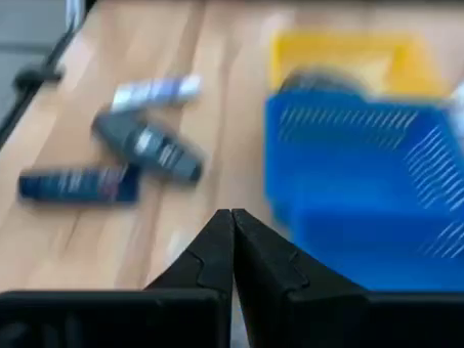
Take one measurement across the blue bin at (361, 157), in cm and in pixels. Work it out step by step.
True size ≈ 15.3 cm
Opposite edges: (265, 156), (461, 149)
Size in pixels = √((461 − 265)² + (156 − 149)²) = 196 px
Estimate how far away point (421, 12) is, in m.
0.497
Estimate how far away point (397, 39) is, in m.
0.352
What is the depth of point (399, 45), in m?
0.353
